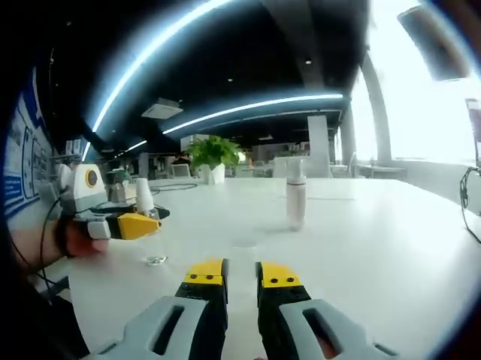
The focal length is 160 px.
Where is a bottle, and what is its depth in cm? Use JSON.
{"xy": [296, 178], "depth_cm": 25.1}
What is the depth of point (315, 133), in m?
4.943
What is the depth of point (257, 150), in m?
5.273
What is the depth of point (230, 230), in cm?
28.7
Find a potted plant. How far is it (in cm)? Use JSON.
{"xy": [213, 153], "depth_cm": 91.1}
